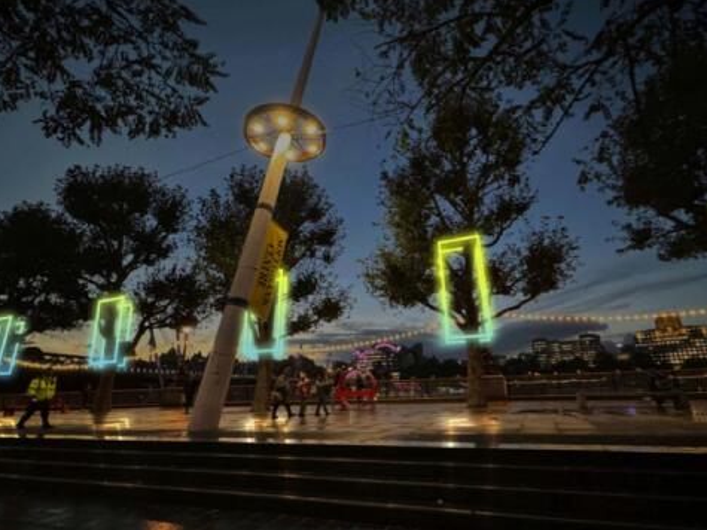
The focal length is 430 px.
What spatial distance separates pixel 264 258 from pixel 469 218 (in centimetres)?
968

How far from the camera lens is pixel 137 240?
24990 millimetres

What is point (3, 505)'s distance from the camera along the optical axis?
7.05 meters

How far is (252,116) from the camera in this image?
12.6 metres

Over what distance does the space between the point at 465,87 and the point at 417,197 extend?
1212 cm

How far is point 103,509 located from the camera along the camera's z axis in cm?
644

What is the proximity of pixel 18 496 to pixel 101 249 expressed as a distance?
19314mm

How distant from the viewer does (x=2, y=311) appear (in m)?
26.7

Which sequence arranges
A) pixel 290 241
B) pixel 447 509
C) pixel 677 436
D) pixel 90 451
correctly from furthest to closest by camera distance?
pixel 290 241 → pixel 90 451 → pixel 677 436 → pixel 447 509

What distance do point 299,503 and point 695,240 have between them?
49.4ft

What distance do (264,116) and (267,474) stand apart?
9668 mm

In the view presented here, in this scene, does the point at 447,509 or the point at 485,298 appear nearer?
the point at 447,509

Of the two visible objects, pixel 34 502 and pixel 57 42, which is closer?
pixel 57 42

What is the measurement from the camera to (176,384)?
1127 inches

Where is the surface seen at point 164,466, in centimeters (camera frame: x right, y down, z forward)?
(-310, 334, 748)

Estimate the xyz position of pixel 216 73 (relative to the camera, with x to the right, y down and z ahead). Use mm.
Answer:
(-1814, -2569, 5992)

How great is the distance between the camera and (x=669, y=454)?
4.37 metres

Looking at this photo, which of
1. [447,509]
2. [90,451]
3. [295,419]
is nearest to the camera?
[447,509]

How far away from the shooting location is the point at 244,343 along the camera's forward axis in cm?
1286

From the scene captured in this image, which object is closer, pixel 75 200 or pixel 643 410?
pixel 643 410

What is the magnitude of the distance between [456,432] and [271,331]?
45.1ft

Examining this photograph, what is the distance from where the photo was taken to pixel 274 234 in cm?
1206

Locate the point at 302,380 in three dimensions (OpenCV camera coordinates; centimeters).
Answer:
(-181, 423, 1612)
